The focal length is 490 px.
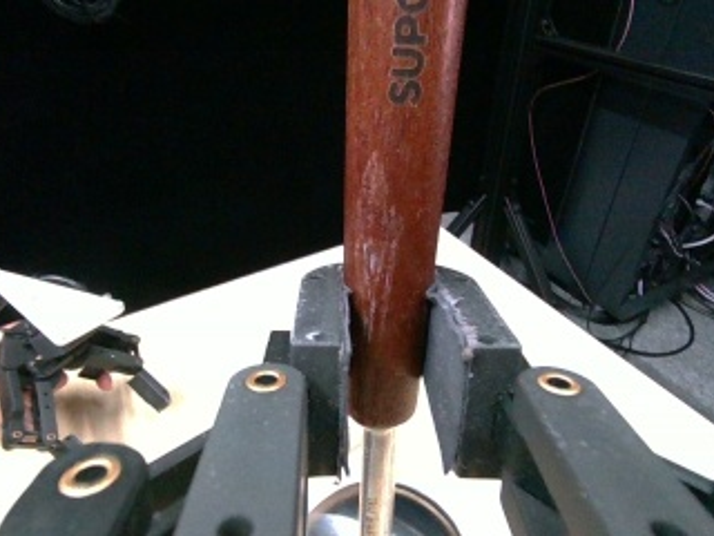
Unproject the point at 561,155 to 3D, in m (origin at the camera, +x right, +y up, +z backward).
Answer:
(0.584, 0.324, -1.415)

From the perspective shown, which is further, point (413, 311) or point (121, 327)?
point (121, 327)

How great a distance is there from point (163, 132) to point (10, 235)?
0.408 metres

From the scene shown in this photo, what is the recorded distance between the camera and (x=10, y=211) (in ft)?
3.306

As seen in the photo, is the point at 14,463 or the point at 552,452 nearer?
the point at 552,452

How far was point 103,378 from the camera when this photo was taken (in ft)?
1.403

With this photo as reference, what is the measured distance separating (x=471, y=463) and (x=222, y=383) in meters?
0.440

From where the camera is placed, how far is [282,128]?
3.922 feet

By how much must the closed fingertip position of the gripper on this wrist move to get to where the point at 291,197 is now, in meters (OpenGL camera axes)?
(-0.184, 0.198, -1.203)

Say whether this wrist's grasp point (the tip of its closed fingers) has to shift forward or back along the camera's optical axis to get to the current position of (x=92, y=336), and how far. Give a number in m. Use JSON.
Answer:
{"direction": "forward", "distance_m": 0.296}

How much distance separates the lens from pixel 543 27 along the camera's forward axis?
1264 millimetres

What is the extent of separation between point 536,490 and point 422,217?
0.144 feet

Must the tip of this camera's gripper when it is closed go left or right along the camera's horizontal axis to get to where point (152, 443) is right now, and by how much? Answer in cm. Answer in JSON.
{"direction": "left", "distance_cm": 18.7}

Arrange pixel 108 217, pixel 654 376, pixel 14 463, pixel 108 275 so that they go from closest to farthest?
pixel 14 463, pixel 108 217, pixel 108 275, pixel 654 376

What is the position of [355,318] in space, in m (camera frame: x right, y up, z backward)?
(0.000, -0.009, -0.092)

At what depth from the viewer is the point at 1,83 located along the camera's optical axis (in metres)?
0.875

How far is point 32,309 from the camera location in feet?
1.094

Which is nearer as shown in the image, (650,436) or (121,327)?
(650,436)

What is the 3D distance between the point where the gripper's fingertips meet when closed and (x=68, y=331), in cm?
32.0

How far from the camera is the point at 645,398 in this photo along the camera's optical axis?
47.0 centimetres

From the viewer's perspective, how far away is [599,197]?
1370mm

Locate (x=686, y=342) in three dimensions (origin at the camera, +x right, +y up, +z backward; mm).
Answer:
(989, -225, -1495)

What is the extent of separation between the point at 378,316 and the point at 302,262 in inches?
22.21

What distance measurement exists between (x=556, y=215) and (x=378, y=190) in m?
1.552

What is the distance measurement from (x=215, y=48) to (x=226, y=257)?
53.7 centimetres

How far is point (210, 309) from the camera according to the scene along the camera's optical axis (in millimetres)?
571

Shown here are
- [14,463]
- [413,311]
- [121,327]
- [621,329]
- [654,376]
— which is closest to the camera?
[413,311]
